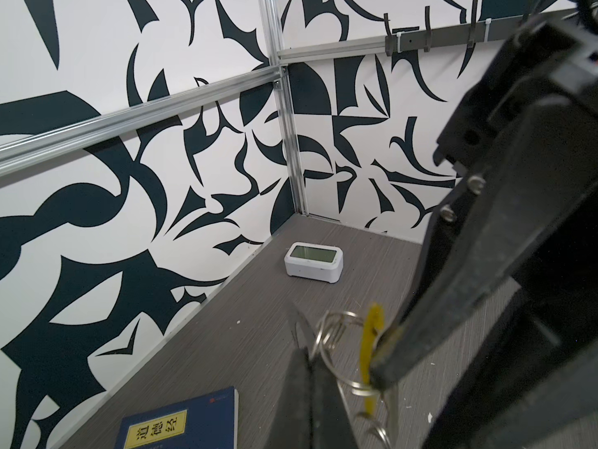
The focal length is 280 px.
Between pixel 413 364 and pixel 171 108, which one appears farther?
pixel 171 108

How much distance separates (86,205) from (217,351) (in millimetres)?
342

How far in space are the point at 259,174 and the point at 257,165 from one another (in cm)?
2.6

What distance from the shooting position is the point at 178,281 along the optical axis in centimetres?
64.9

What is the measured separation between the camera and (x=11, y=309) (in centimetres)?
42.4

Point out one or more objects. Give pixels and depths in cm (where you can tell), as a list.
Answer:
- yellow title label (181, 431): 44.8 cm
- small yellow oblong plastic tag (370, 341)
- grey screen (313, 254): 68.3 cm

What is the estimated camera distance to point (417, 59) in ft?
1.88

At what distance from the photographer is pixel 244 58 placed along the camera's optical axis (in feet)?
2.21

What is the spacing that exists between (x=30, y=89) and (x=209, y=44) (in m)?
0.33

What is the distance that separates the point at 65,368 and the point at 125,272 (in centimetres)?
16.5

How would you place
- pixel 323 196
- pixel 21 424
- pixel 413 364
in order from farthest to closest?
pixel 323 196 → pixel 21 424 → pixel 413 364

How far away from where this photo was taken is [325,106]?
748 mm

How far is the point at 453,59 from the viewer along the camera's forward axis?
537 millimetres

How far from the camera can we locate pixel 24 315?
17.21 inches

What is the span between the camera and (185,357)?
56.9 centimetres

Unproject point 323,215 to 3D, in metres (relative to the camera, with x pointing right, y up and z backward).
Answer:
(0.087, 0.034, -0.958)

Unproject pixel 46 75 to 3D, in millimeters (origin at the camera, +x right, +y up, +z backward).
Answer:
(-360, 198, -394)
